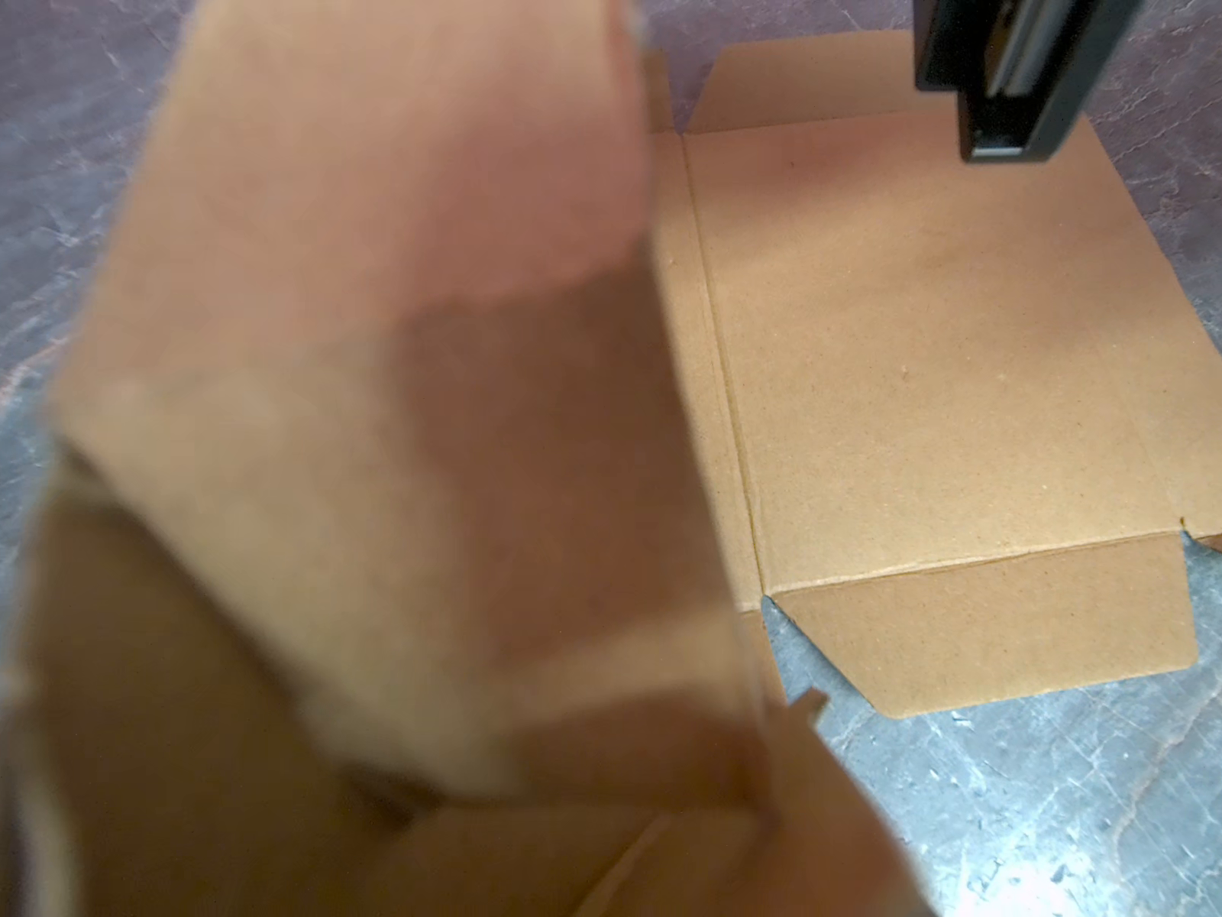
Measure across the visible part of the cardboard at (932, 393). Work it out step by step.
True size ≈ 28.2 cm
Edge pixels: (720, 56), (1111, 679)
Size in pixels = √((1111 - 720)² + (679 - 56)²) = 736 px
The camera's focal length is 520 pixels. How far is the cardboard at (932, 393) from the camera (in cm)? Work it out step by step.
Depth = focal length × true size / size in pixels = 520 × 28.2 / 736 = 19.9 cm
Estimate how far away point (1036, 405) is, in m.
0.183
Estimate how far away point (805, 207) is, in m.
0.217
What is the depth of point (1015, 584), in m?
0.161
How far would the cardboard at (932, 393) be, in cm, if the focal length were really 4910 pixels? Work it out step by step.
Depth = focal length × true size / size in pixels = 4910 × 28.2 / 736 = 188.1 cm
